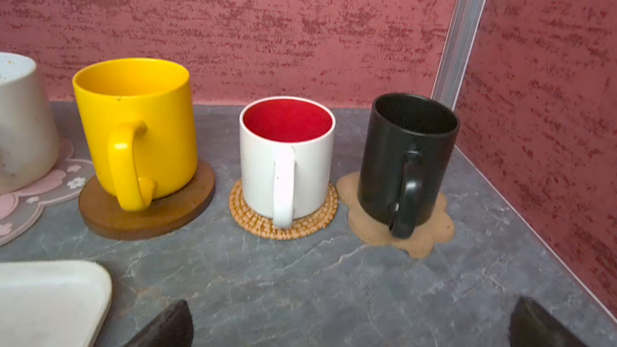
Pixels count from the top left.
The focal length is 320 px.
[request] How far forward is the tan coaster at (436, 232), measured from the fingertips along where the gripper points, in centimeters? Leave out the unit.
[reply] 17.9
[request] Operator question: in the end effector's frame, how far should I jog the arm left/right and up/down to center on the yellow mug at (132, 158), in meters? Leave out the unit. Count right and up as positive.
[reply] (-0.148, -0.024)
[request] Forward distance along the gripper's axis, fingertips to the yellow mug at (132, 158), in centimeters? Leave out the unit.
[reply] 12.9
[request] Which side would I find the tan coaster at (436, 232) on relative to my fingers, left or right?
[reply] right
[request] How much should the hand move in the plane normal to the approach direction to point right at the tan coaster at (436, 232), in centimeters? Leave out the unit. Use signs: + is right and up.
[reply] (8.5, -12.8)
